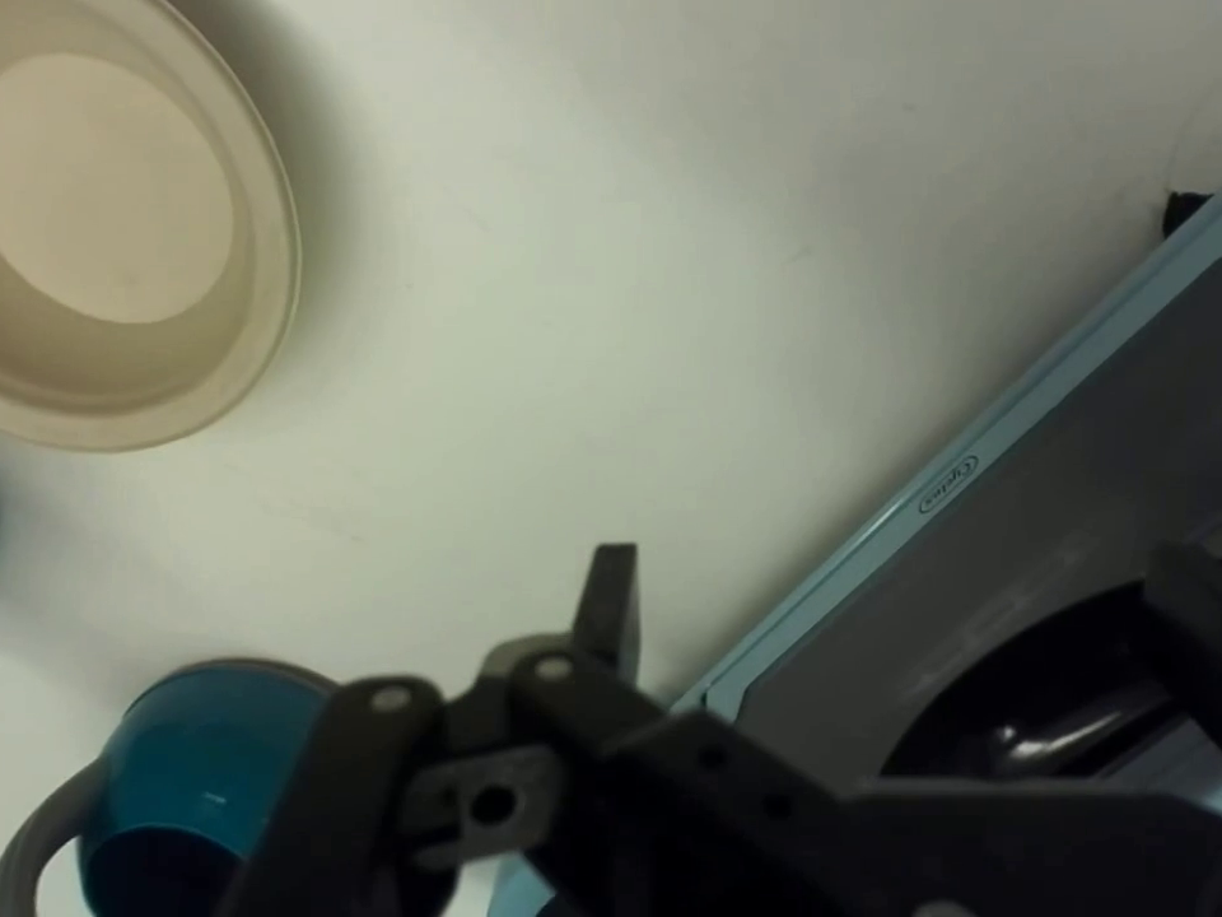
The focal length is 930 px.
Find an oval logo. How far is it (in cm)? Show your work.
Location: (943, 488)
Edges: (919, 510), (976, 458)
Size in pixels = √((976 - 919)² + (510 - 458)²) = 77 px
Actual size ≈ 2.6 cm
Depth = focal length · actual size / size in pixels = 930 · 2.6 / 77 = 31.4 cm
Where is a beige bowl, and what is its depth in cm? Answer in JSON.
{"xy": [94, 243], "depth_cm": 32.5}
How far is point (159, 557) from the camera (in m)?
0.380
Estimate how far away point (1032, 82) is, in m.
0.301
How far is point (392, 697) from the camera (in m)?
0.107
